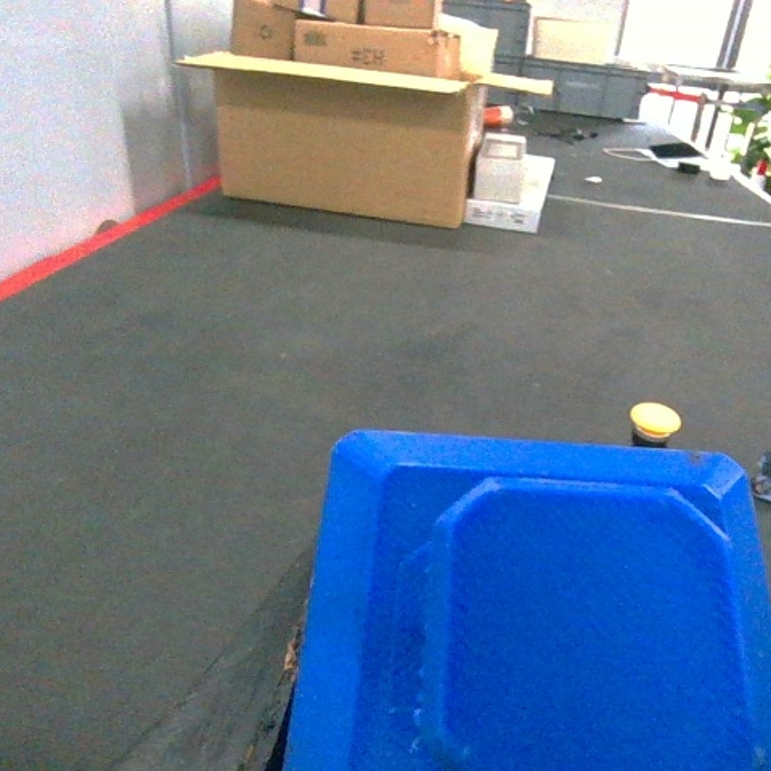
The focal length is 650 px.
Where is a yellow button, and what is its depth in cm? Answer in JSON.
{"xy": [656, 421], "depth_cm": 52.9}
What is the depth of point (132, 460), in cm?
55.2
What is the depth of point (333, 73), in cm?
103.5
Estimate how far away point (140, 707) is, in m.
0.368
